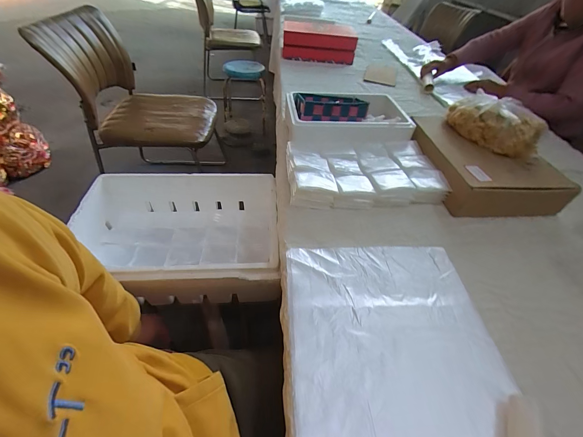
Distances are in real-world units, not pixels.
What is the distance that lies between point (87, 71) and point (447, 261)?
53.08 inches

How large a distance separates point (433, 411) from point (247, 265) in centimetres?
37.4

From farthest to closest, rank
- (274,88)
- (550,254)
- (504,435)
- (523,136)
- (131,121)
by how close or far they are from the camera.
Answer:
(274,88) > (131,121) > (523,136) > (550,254) > (504,435)

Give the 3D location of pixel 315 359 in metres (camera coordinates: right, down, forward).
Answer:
(0.033, 0.195, 0.382)

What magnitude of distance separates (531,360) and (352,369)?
0.264 meters

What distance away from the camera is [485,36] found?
1054 millimetres

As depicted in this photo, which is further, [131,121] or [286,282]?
[131,121]

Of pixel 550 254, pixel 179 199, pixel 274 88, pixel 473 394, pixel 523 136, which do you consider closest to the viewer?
pixel 473 394

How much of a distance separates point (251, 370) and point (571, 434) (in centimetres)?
42.1

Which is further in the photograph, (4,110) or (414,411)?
(4,110)

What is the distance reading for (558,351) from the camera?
412mm

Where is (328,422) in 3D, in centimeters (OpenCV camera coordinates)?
(4.5, 24.8, 33.7)

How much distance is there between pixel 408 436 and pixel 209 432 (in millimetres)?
239

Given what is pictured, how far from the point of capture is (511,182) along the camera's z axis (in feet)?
1.828

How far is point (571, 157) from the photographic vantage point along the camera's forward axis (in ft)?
2.509

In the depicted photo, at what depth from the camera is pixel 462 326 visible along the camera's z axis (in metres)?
0.427

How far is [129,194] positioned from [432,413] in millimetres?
807

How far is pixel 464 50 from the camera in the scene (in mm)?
1079

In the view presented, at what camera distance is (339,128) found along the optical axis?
2.255 feet

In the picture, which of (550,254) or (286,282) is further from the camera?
(550,254)

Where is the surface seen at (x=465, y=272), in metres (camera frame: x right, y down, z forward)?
(0.311, 0.097, 0.495)

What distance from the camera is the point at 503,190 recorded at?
1.781 ft

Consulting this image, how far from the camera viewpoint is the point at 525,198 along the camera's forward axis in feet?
1.854
